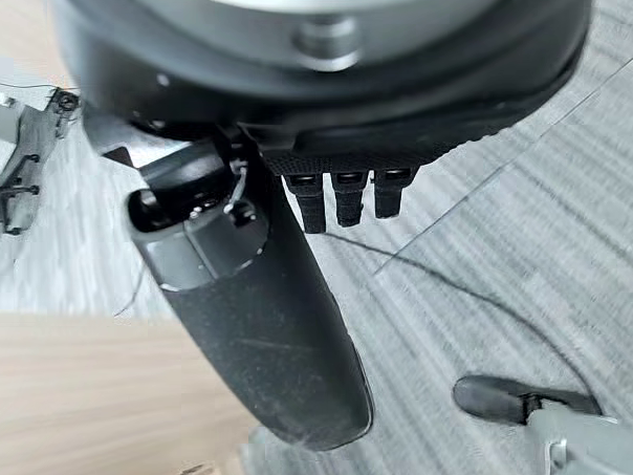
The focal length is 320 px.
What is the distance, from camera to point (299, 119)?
53mm

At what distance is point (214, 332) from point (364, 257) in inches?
24.85

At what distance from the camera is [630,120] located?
0.519m

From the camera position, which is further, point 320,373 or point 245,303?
point 320,373

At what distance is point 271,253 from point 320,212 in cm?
7.9

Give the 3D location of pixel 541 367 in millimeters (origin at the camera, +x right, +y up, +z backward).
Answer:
(345, -200, -482)

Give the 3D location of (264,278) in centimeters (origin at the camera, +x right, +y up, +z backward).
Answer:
(-1.2, -0.9, -7.0)

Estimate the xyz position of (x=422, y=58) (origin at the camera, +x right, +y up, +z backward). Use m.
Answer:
(0.014, 0.024, -0.044)

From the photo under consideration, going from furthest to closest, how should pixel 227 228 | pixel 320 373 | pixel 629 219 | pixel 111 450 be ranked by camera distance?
pixel 629 219
pixel 111 450
pixel 320 373
pixel 227 228

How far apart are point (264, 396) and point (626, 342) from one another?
1.898 feet

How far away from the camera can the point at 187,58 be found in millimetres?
44

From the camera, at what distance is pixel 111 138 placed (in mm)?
65

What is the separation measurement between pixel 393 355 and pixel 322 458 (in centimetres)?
25.6

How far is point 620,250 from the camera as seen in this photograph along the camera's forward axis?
471 millimetres

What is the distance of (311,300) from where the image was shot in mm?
82

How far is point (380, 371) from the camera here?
60.9 centimetres

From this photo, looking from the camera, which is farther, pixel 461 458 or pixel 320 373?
pixel 461 458

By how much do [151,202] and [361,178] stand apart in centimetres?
6.9

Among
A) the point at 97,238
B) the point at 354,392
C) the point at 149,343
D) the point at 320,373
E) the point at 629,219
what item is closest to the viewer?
the point at 320,373

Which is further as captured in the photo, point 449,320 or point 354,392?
point 449,320

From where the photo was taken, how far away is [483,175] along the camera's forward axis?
60.9cm

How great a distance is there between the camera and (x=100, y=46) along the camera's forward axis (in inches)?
1.76

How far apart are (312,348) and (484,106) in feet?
0.221
